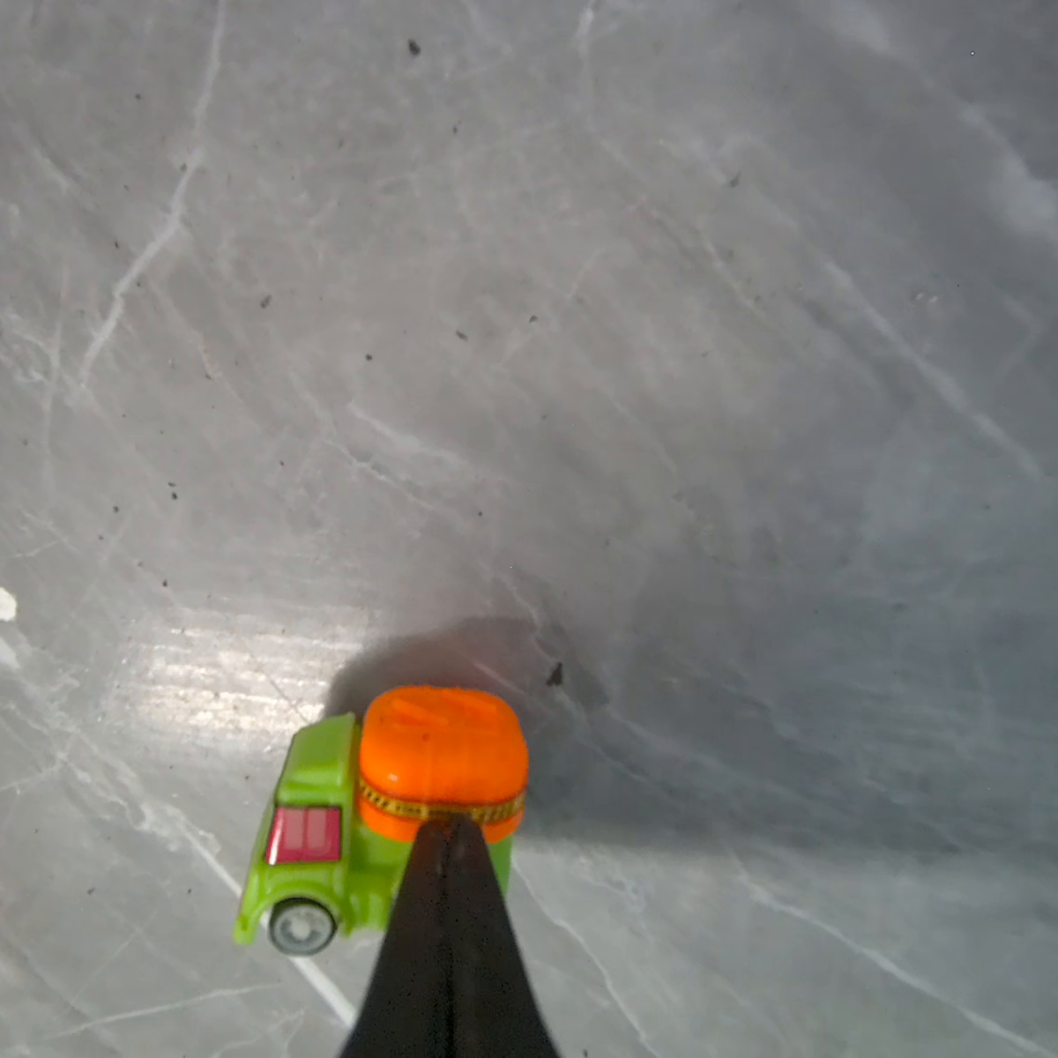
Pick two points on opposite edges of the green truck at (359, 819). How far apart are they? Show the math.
Real size: about 4.7 cm
Edges: (252, 855), (527, 764)
Size in pixels = sqrt((527 - 252)^2 + (855 - 764)^2) = 290 px
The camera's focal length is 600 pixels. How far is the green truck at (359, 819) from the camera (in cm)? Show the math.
Depth = focal length * real size / size in pixels = 600 * 4.7 / 290 = 9.7 cm
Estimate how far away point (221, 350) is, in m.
0.121
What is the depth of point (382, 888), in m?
0.098
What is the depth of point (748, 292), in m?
0.109
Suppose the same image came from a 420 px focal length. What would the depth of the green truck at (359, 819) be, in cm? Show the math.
Depth = focal length * real size / size in pixels = 420 * 4.7 / 290 = 6.8 cm
